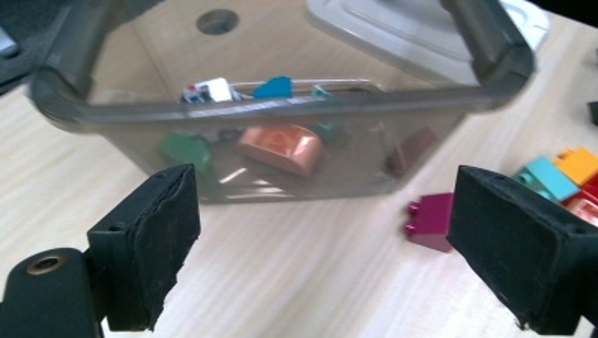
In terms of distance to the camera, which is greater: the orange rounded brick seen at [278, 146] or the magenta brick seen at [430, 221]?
For the orange rounded brick seen at [278, 146] versus the magenta brick seen at [430, 221], the deeper object is the magenta brick.

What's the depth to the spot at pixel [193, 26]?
The spot at pixel [193, 26] sits 371 millimetres from the camera.

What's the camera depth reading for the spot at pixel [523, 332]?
The camera's distance to the spot at pixel [523, 332] comes out to 210 millimetres.

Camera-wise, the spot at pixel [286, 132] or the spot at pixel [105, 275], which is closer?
In the depth comparison of the spot at pixel [286, 132] and the spot at pixel [105, 275], the closer one is the spot at pixel [105, 275].

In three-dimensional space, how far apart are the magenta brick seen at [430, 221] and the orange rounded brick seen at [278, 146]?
Between the magenta brick seen at [430, 221] and the orange rounded brick seen at [278, 146], the distance is 124 millimetres.

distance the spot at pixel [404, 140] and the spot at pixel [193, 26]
The direct distance between the spot at pixel [404, 140] and the spot at pixel [193, 26] works out to 297 millimetres.

